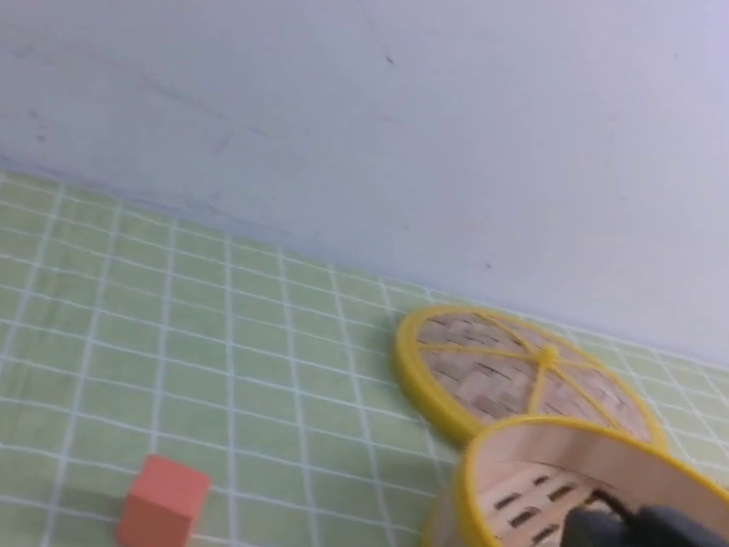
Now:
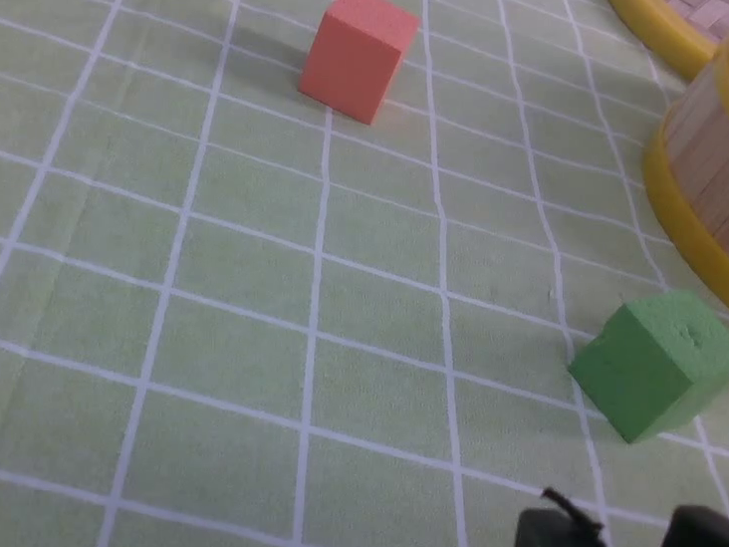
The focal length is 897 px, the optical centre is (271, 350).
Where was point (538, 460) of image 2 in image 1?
out of view
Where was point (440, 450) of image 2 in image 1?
out of view
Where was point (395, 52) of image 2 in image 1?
[188, 517]
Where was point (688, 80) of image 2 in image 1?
[460, 449]
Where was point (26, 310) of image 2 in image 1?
out of view
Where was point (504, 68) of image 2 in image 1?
[299, 473]
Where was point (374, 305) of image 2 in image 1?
out of view
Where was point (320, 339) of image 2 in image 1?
out of view
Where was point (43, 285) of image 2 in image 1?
out of view
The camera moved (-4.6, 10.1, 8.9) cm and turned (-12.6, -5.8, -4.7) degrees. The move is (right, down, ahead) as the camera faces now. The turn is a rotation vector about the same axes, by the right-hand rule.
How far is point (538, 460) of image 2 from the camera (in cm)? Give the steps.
Same point in image 1: out of view, so can't triangulate
Estimated depth ≈ 28.1 cm
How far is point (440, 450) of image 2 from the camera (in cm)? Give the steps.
Same point in image 1: out of view, so can't triangulate
Estimated depth ≈ 27.1 cm
